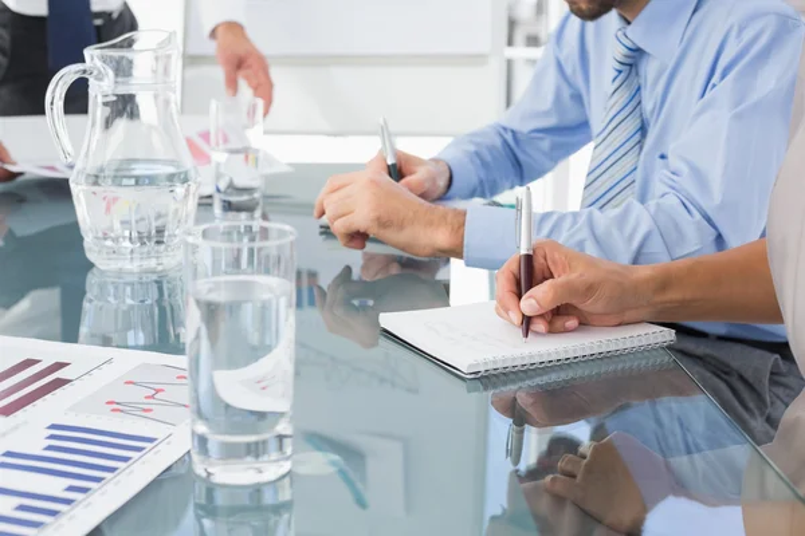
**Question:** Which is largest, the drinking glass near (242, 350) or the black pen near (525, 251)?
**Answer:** The drinking glass, at its longest.

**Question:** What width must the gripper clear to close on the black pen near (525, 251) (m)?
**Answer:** Looks like 0.01 m.

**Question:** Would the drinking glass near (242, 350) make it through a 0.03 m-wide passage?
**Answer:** No

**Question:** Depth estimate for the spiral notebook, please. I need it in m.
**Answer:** 1.23 m from the camera.

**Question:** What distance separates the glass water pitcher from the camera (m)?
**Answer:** Estimated at 1.45 m.

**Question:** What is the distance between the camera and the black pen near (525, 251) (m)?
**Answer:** I'd say 1.29 m.

